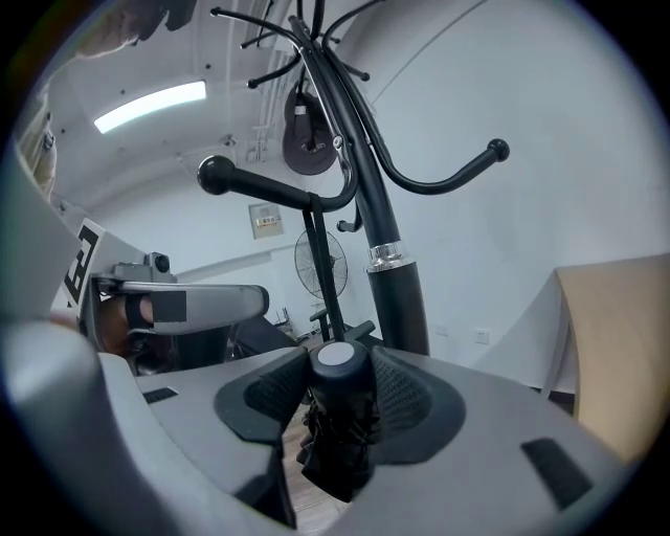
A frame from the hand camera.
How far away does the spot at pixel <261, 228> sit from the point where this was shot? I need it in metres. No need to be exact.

2.3

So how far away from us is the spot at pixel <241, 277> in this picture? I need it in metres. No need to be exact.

2.2

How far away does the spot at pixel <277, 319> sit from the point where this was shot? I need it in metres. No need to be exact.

2.4

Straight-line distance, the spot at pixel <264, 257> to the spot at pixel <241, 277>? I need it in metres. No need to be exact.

0.5

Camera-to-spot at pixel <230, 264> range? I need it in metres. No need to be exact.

2.1

